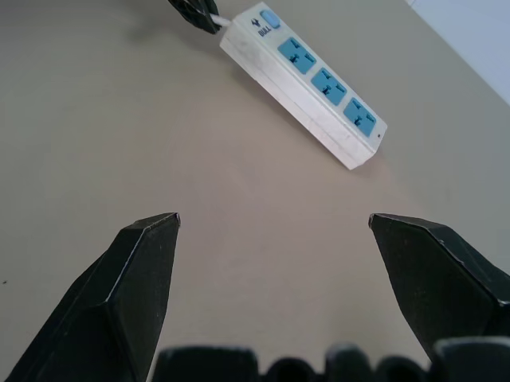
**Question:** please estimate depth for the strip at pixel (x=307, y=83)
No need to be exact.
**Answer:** Somewhere near 0.29 m.

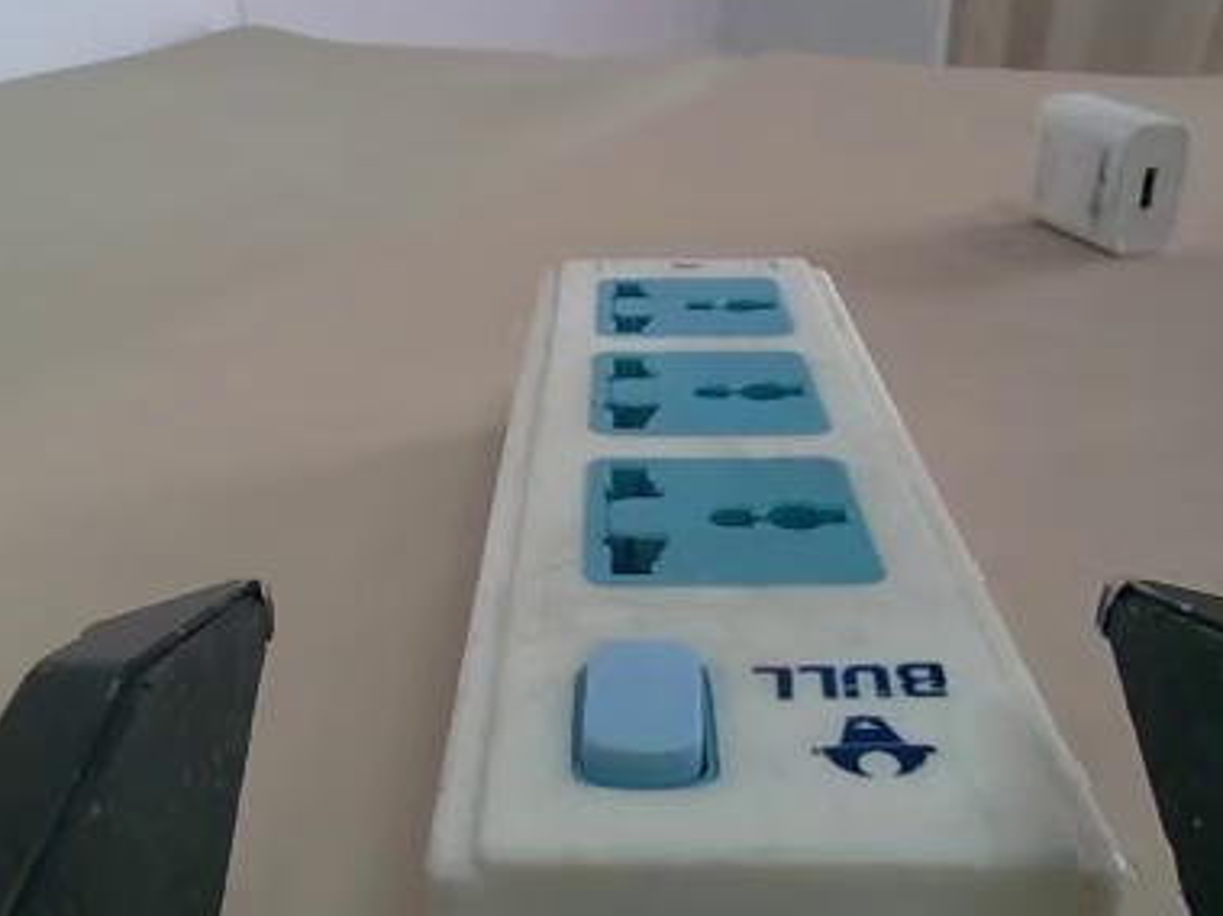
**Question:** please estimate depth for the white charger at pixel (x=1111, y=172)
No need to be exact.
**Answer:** Somewhere near 0.34 m.

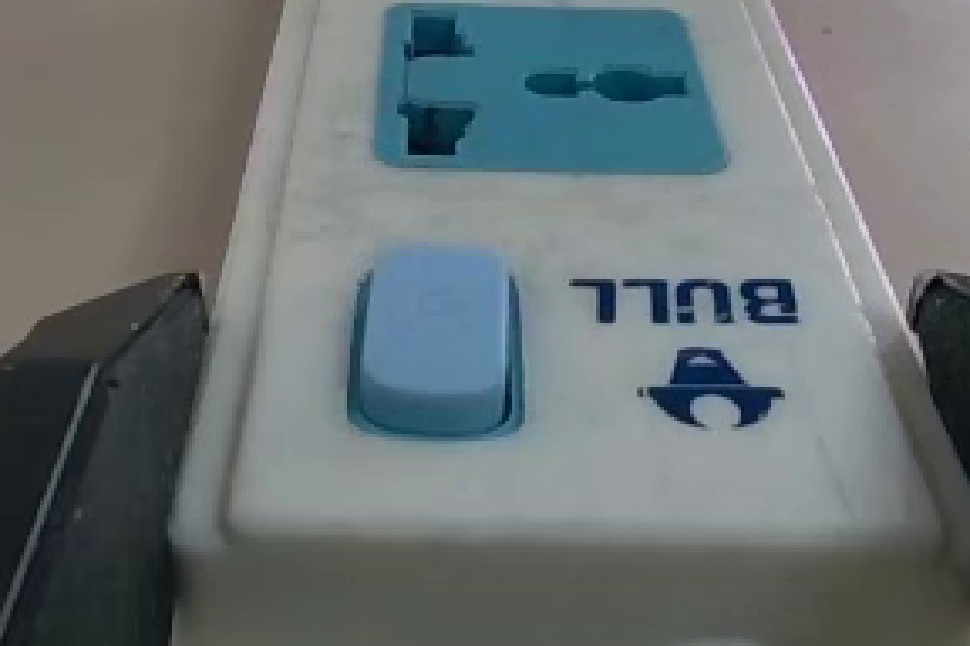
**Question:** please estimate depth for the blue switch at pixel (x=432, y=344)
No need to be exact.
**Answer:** Somewhere near 0.09 m.

